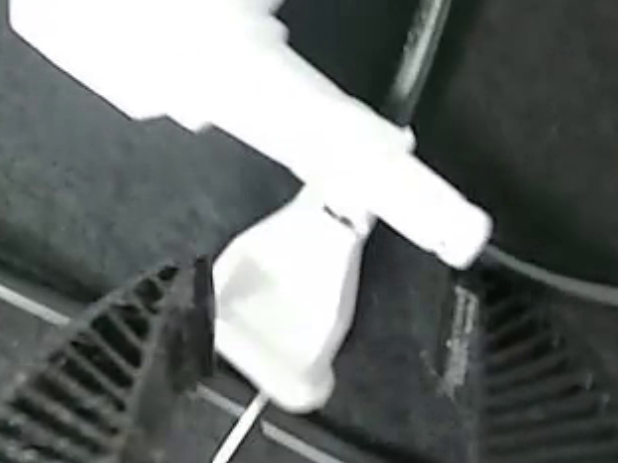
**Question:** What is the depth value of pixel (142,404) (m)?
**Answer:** around 0.102 metres

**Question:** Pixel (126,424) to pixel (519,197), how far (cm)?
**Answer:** around 5.7 centimetres

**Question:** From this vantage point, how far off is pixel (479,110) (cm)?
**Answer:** around 11.6 centimetres

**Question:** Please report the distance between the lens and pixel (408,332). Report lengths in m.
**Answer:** around 0.127 metres

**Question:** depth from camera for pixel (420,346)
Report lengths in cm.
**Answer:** around 12.7 centimetres

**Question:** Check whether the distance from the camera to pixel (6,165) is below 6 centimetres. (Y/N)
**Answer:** N

